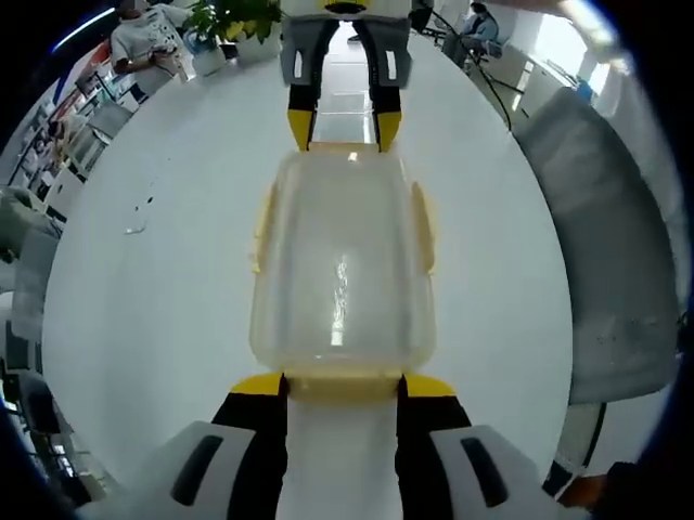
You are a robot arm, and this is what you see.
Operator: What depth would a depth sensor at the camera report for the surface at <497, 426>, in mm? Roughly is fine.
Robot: Its depth is about 142 millimeters.
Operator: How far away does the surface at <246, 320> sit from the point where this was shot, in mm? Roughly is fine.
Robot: It's about 190 millimeters away.
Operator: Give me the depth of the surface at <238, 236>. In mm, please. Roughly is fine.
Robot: Around 219 millimeters.
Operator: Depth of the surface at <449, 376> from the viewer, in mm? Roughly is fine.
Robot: Its depth is about 165 millimeters.
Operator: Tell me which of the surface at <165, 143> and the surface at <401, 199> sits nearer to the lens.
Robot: The surface at <401, 199> is the nearer one.
